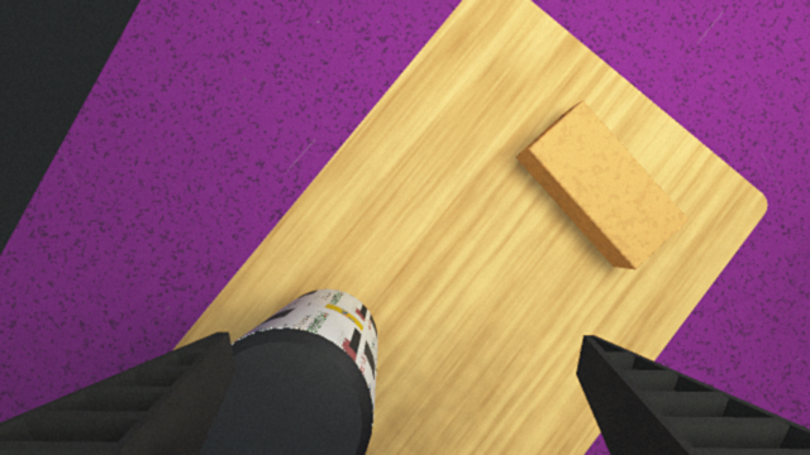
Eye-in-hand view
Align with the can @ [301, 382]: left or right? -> Left
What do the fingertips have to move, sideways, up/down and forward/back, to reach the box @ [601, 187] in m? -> 0.119 metres right / 0.011 metres up / 0.142 metres forward
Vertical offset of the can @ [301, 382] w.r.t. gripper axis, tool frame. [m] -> 0.024 metres down
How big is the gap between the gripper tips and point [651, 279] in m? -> 0.228 metres
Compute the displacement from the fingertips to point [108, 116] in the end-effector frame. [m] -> 0.192 metres left / 0.050 metres up / 0.169 metres forward
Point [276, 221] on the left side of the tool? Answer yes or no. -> Yes
